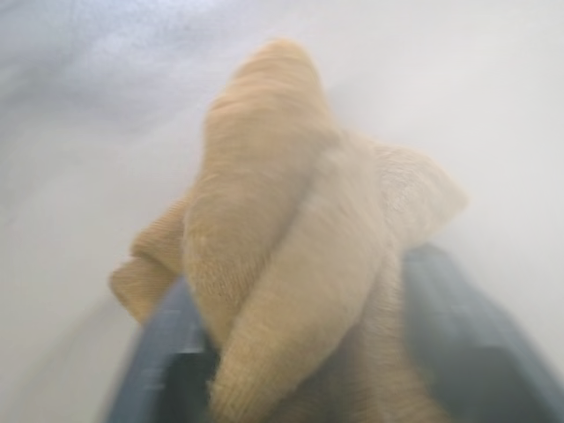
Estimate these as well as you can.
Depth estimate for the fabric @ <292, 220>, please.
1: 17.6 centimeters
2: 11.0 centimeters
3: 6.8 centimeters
3: 6.8 centimeters
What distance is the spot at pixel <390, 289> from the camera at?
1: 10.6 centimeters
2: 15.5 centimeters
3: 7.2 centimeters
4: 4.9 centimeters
3: 7.2 centimeters
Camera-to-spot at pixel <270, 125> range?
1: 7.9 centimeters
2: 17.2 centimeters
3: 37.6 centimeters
1: 7.9 centimeters
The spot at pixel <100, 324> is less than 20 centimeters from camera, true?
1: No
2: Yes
2: Yes
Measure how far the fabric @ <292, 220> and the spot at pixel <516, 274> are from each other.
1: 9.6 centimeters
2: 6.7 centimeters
2: 6.7 centimeters
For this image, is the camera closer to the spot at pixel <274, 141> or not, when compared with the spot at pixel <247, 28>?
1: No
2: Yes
2: Yes
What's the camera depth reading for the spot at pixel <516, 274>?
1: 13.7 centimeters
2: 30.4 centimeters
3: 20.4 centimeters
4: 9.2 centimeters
4: 9.2 centimeters
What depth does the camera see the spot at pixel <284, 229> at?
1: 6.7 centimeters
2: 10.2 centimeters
1: 6.7 centimeters
